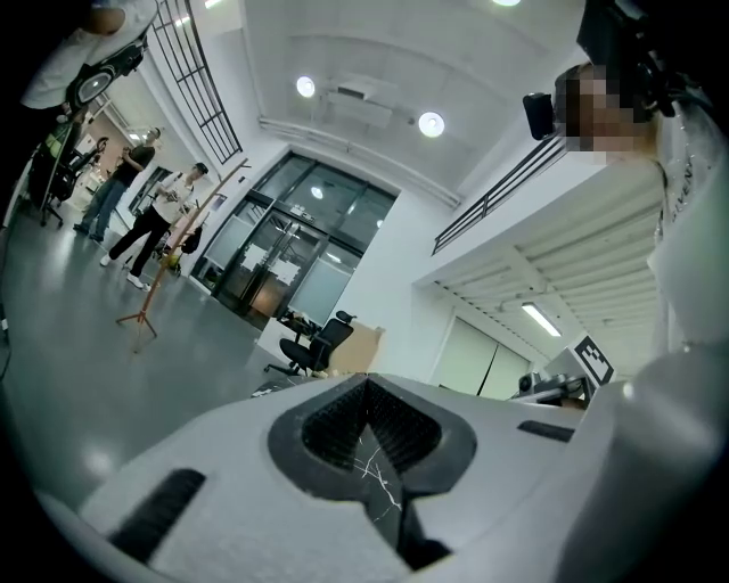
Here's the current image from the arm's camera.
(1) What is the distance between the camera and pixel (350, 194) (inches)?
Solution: approx. 165.7 in
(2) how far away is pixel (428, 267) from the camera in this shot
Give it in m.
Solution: approx. 3.088 m
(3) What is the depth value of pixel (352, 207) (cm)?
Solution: approx. 411.3 cm
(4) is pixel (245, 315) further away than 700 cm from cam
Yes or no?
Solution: no
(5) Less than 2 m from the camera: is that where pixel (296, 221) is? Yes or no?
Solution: no
